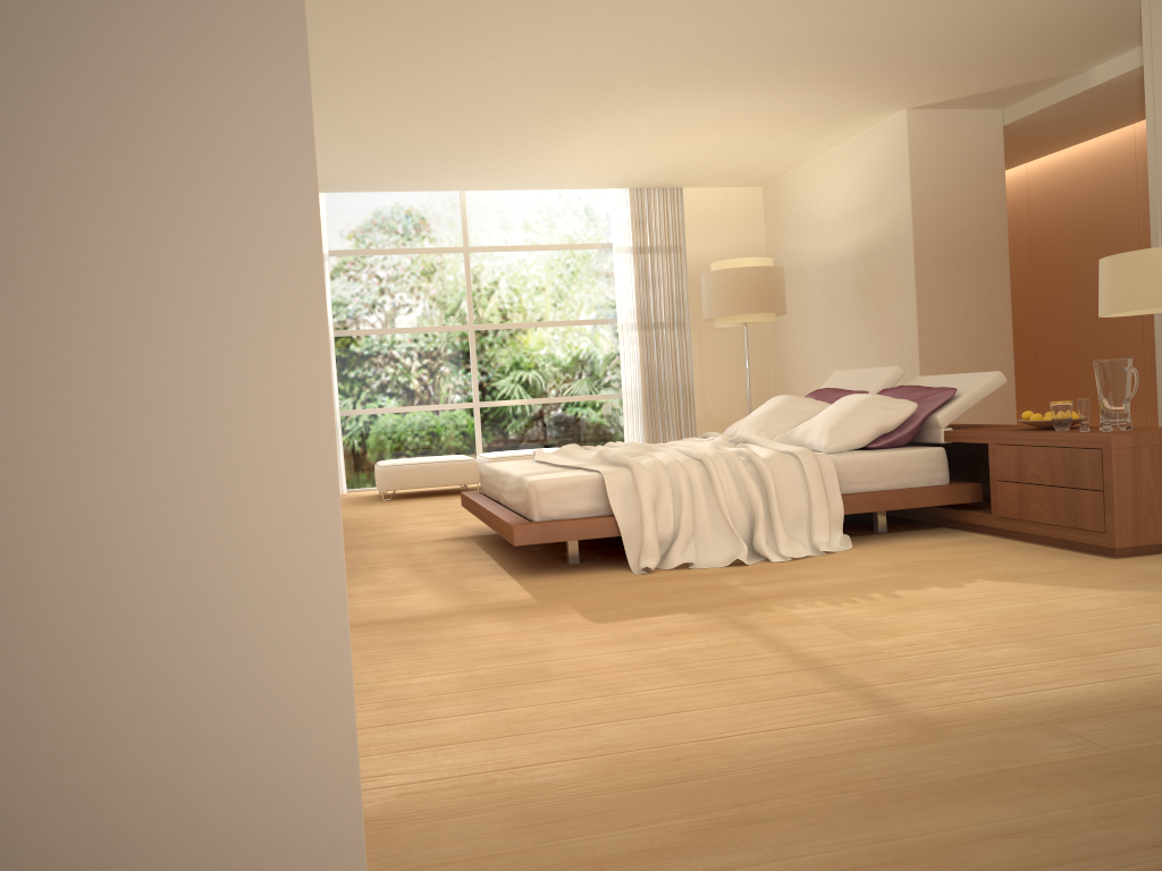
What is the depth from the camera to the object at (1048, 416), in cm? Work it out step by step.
Edge pixels: (1021, 414), (1079, 414)
Physical size parallel to the image plane ~ 29.1 cm
Apparent size = 1079 - 1021 = 58 px
Focal length ~ 1010 px
Distance from the camera = focal length * physical size / apparent size = 1010 * 29.1 / 58 = 506.7 cm
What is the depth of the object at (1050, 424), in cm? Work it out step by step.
Edge pixels: (1021, 423), (1080, 420)
Physical size parallel to the image plane ~ 29.9 cm
Apparent size = sqrt((1080 - 1021)**2 + (423 - 420)**2) = 59 px
Distance from the camera = focal length * physical size / apparent size = 1010 * 29.9 / 59 = 511.8 cm
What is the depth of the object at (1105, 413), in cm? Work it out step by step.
Edge pixels: (1101, 396), (1103, 431)
Physical size parallel to the image plane ~ 16.3 cm
Apparent size = sqrt((1103 - 1101)**2 + (431 - 396)**2) = 35 px
Distance from the camera = focal length * physical size / apparent size = 1010 * 16.3 / 35 = 470.4 cm
